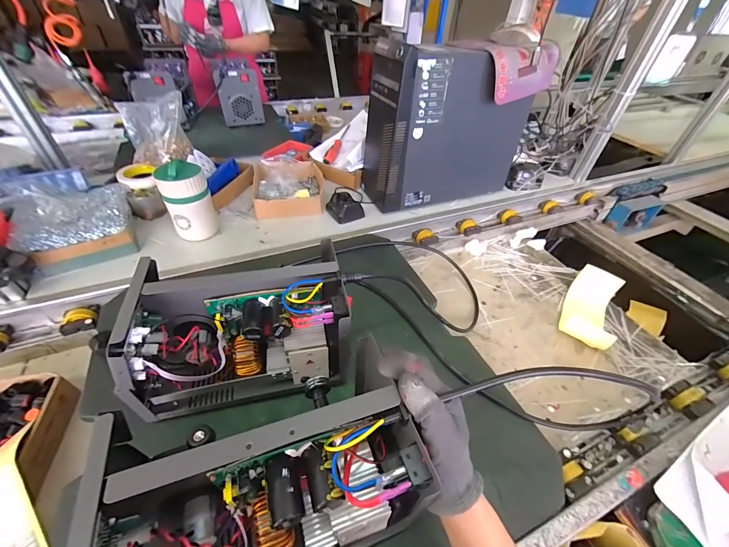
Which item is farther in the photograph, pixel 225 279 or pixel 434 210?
pixel 434 210

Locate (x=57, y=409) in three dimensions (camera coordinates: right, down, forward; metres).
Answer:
(-0.474, 0.209, 0.477)

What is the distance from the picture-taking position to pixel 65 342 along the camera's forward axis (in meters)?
0.573

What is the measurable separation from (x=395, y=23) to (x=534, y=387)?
111.4 cm

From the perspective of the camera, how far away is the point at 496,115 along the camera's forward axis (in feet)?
2.566

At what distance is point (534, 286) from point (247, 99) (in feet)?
4.106

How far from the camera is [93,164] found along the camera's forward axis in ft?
3.905

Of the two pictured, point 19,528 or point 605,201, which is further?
point 605,201

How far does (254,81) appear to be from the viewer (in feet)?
3.998

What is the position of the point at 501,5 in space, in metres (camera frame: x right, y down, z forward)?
(0.487, -0.955, 1.104)

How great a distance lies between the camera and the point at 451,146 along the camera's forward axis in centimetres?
80.0

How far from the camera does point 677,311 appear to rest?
2.848ft

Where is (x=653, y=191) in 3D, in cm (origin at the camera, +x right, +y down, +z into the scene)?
(109.8, -31.2, 117.7)

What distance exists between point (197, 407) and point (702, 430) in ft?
2.386

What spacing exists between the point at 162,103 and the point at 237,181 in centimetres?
25.7

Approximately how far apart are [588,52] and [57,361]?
1.589 meters

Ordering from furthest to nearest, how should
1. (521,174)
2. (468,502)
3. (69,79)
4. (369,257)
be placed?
1. (69,79)
2. (521,174)
3. (369,257)
4. (468,502)

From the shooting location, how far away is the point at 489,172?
2.987 ft

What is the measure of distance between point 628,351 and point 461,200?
548mm

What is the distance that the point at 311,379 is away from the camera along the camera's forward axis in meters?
0.345

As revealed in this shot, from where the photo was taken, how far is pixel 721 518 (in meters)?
0.358

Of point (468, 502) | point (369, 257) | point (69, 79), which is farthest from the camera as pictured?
point (69, 79)
